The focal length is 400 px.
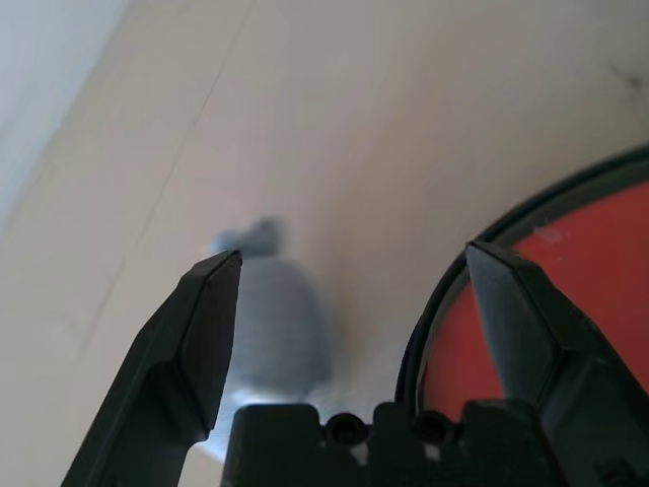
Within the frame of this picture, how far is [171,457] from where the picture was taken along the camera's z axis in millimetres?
80

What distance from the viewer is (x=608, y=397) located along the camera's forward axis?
0.215ft

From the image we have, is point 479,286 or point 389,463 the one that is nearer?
point 389,463

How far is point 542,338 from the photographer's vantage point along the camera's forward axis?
0.255 ft

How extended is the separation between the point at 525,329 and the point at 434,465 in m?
0.044

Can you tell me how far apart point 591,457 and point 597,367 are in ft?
0.051

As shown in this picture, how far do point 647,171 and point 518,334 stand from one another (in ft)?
0.366

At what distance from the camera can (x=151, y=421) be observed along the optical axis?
0.073 m

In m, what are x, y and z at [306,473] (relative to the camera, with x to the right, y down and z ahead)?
(-0.003, 0.031, 0.054)

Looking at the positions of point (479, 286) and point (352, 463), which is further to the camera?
point (479, 286)

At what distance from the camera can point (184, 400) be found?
0.267ft

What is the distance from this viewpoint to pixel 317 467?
0.055m

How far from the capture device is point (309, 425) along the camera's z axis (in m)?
0.061

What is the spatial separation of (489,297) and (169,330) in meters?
0.080

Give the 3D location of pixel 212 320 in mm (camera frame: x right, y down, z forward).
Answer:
(-28, 18, 98)

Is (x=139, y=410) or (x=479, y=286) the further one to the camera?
(x=479, y=286)

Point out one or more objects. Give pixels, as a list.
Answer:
- grey-blue plush charm [273, 316]

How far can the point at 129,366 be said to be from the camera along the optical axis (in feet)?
0.245
